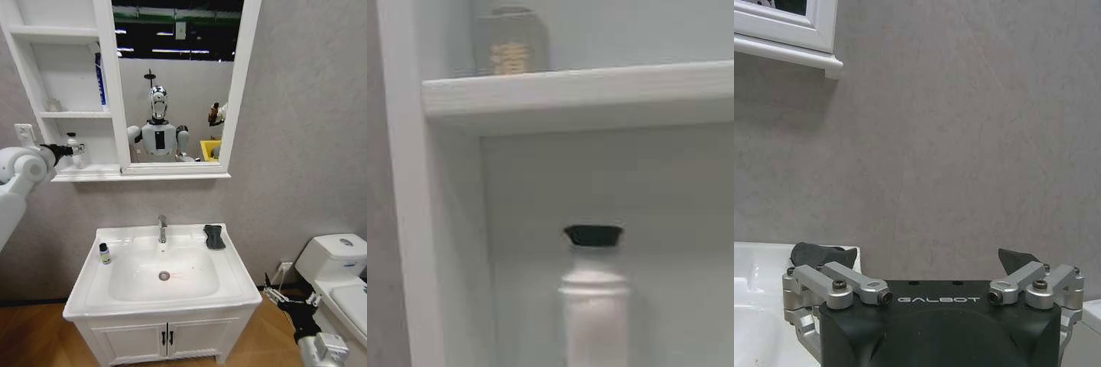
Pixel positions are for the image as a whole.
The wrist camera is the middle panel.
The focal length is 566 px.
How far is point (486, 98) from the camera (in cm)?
27.9
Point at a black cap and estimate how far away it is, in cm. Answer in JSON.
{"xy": [594, 235], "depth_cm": 30.5}
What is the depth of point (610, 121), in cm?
32.2
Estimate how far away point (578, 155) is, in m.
0.367
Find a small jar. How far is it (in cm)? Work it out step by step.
Position in the image: (513, 39)
Edges: (476, 41), (548, 41)
Span in pixels = 548 - 476 = 72 px
True span: about 4.0 cm
Depth = focal length * true span / span in pixels = 566 * 4.0 / 72 = 31.4 cm
